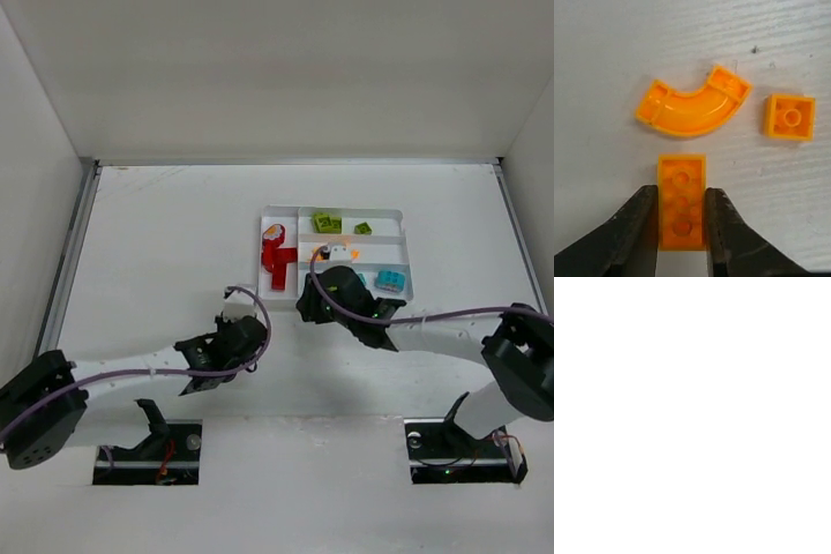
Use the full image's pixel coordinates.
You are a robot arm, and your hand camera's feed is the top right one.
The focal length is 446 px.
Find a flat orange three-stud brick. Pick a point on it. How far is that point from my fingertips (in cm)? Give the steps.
Where the fingertips would meet: pixel (689, 198), depth ≈ 14.9 cm
Flat orange three-stud brick: pixel (682, 175), depth ≈ 14.7 cm
Ahead = object depth − fingertip depth = 14.7 − 14.9 = -0.2 cm
Right of the fingertips ≈ -0.2 cm
Down from the fingertips ≈ -0.8 cm
Distance = √(ahead² + right² + down²) = √((-0.2)² + (-0.2)² + (-0.8)²) = 0.8 cm
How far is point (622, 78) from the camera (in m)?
0.165
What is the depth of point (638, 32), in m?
0.165
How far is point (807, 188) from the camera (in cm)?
17.0
